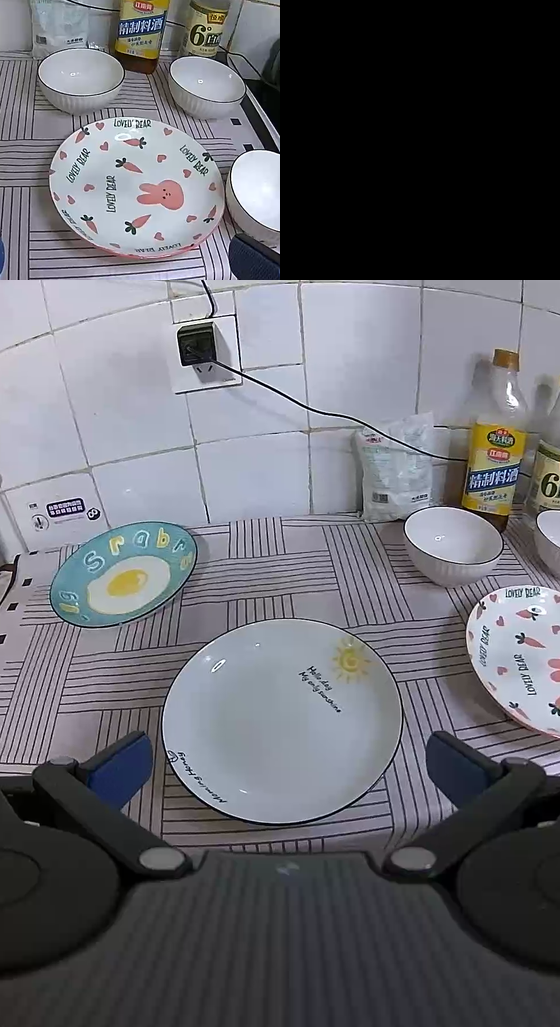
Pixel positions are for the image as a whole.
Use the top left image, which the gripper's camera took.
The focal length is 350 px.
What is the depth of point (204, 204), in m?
0.384
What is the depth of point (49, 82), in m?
0.492
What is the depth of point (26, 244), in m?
0.350
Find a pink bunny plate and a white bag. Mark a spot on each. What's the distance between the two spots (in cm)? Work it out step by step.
Pink bunny plate: pixel (137, 188), depth ≈ 40.7 cm
White bag: pixel (62, 17), depth ≈ 52.7 cm
Gap across the image ≈ 28.4 cm
Depth gap = 52.7 - 40.7 = 12.0 cm
Total distance = √(gap across the image² + depth gap²) = √(28.4² + 12.0²) = 30.8 cm
